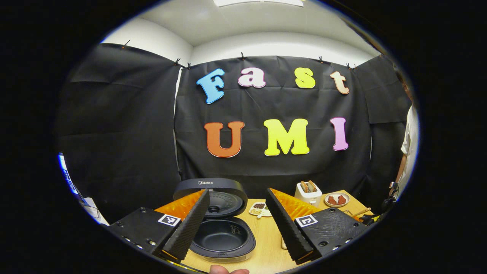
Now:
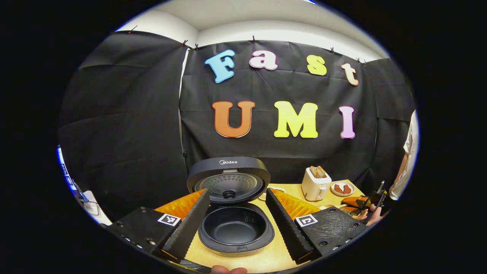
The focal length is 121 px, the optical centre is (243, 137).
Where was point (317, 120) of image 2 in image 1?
[307, 136]
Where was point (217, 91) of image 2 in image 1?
[209, 112]
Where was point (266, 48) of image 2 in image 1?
[254, 65]
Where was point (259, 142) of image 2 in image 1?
[250, 161]
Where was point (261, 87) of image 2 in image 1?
[250, 106]
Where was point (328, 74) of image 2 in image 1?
[317, 86]
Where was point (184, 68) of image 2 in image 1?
[178, 88]
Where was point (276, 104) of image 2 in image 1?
[265, 123]
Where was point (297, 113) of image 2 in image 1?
[287, 130]
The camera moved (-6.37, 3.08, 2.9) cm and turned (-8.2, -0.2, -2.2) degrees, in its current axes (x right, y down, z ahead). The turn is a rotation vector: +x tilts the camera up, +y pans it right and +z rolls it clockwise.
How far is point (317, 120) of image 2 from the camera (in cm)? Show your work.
Match in image 1: (307, 136)
Lens distortion: too large to triangulate
Depth by eye ≈ 76.5 cm
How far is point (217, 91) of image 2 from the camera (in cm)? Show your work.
Match in image 1: (209, 112)
Lens distortion: too large to triangulate
Depth by eye ≈ 86.5 cm
